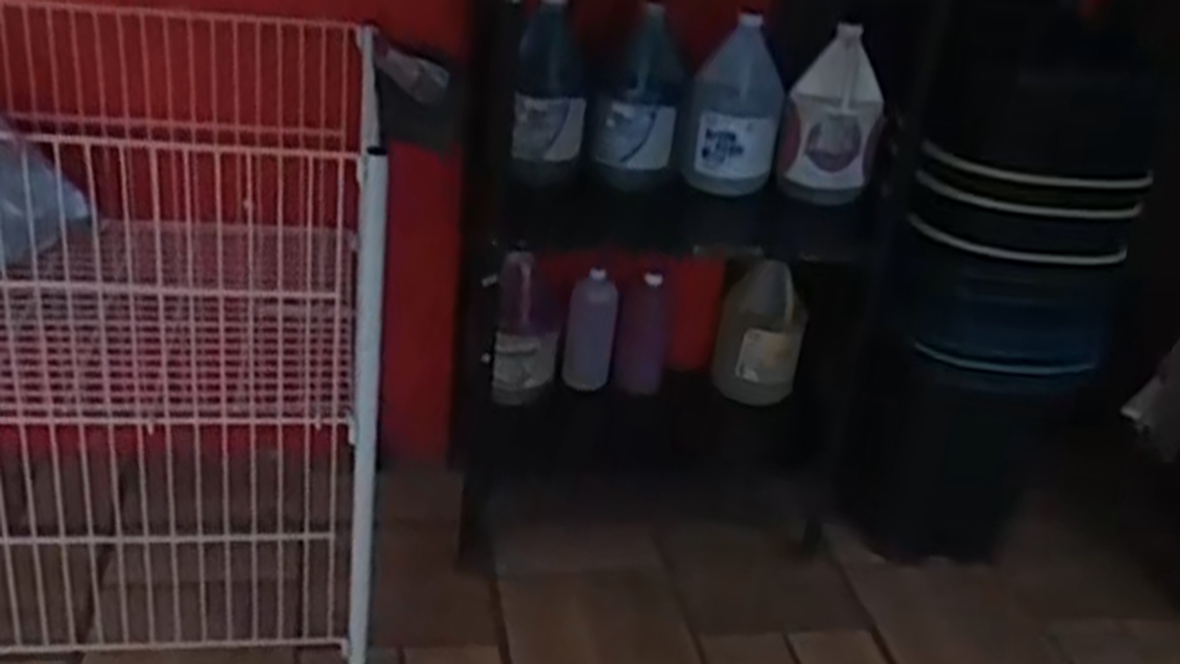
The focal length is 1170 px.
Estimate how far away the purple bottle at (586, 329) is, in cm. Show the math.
Edges: (598, 267), (582, 391)
True span: about 20.6 cm
Span in pixels = sqrt((598 - 582)^2 + (391 - 267)^2) = 125 px
Depth = focal length * true span / span in pixels = 1170 * 20.6 / 125 = 192.8 cm
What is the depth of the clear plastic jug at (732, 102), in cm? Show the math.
Edges: (753, 10), (719, 196)
True span: about 28.4 cm
Span in pixels = sqrt((753 - 719)^2 + (196 - 10)^2) = 189 px
Depth = focal length * true span / span in pixels = 1170 * 28.4 / 189 = 175.8 cm
